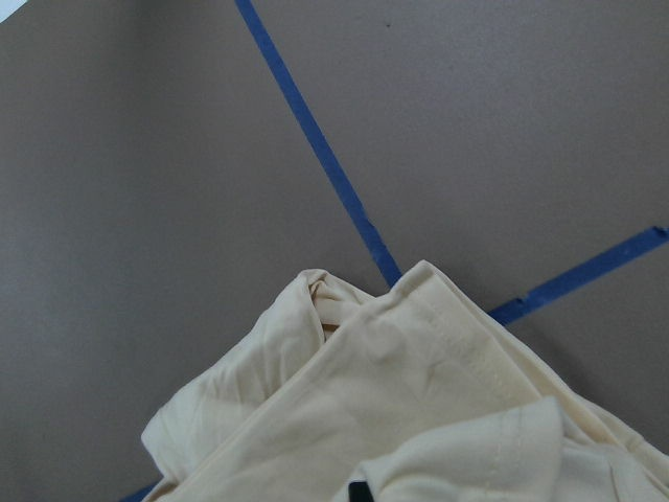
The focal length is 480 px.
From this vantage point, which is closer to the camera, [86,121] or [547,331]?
[547,331]

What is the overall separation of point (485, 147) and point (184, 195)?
0.20 meters

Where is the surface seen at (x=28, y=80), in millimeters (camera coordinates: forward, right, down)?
(389, -248, -137)

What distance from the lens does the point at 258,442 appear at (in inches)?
10.36

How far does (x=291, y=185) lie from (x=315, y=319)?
0.293 feet

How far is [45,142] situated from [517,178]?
1.130ft

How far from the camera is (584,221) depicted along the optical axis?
0.25 m

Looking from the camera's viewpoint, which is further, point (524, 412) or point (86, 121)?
point (86, 121)

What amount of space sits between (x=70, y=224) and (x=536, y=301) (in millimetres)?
318

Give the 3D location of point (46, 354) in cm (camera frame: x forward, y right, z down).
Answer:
(34.0, -20.4, 7.4)

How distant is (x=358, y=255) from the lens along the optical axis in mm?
285

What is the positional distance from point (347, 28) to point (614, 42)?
154 millimetres

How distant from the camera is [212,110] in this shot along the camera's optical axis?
331 millimetres

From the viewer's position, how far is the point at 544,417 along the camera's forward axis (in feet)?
0.62

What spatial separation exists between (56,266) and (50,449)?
0.413 feet

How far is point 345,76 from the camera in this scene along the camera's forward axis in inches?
12.02

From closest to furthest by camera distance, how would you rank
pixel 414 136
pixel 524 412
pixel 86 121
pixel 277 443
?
pixel 524 412
pixel 277 443
pixel 414 136
pixel 86 121

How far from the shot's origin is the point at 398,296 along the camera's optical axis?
0.852 ft

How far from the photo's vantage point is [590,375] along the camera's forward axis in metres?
0.24

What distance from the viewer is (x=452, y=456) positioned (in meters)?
0.19

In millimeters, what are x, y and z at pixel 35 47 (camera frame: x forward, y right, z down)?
(393, -246, -165)

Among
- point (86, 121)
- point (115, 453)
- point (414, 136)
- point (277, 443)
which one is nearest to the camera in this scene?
point (277, 443)

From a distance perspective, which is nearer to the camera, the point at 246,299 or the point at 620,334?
the point at 620,334
